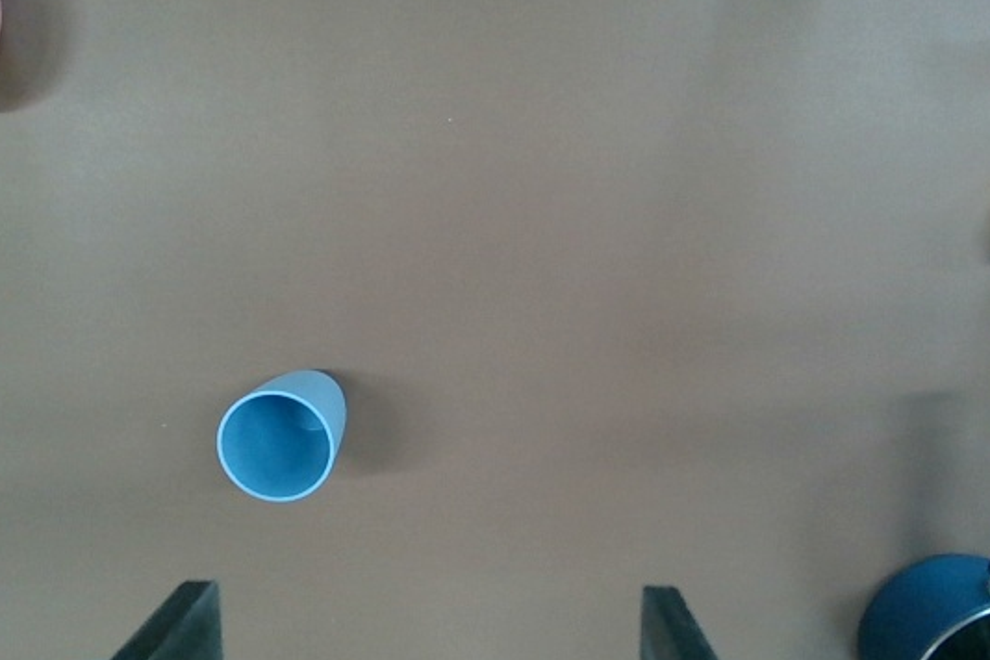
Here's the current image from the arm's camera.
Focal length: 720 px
- How far must the jaws travel forward to reach the level of the cup seen at column 280, row 436?
A) 383 millimeters
B) 793 millimeters
- A)
- left or right of the gripper, the cup seen at column 280, row 436?
A) right
B) left
- B)
